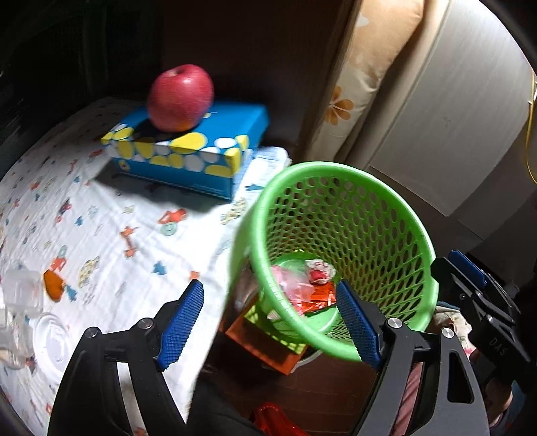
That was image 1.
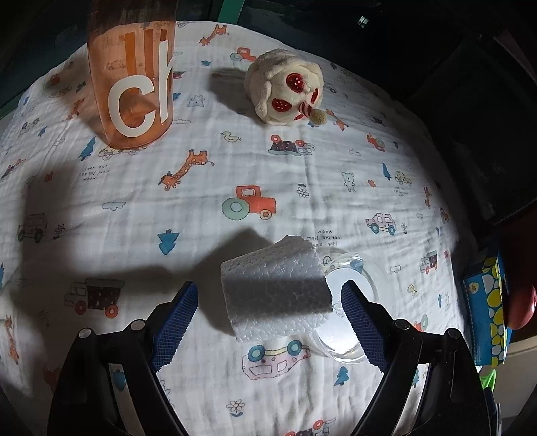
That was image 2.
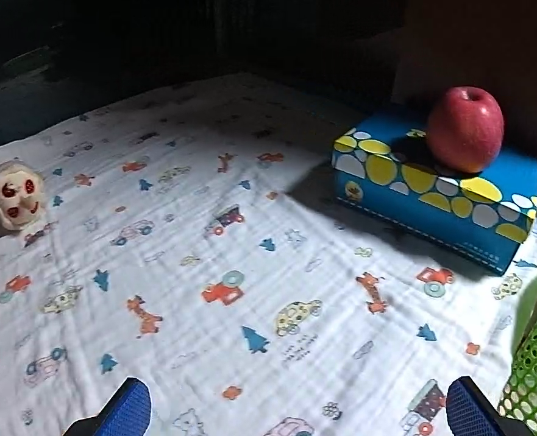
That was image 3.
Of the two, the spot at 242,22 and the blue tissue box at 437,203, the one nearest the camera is the blue tissue box at 437,203.
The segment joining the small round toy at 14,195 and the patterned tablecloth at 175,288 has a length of 25.4 centimeters.
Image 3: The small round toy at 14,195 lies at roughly 39.0 centimeters from the camera.
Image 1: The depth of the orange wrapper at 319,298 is 39.1 centimeters.
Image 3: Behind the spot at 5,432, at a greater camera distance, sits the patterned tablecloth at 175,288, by 12.5 centimeters.
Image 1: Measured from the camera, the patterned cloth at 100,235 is 22.2 centimeters away.
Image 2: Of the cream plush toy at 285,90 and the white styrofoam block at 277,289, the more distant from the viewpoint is the cream plush toy.
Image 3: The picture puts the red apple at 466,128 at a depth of 30.7 centimeters.
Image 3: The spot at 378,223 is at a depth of 41.7 centimeters.
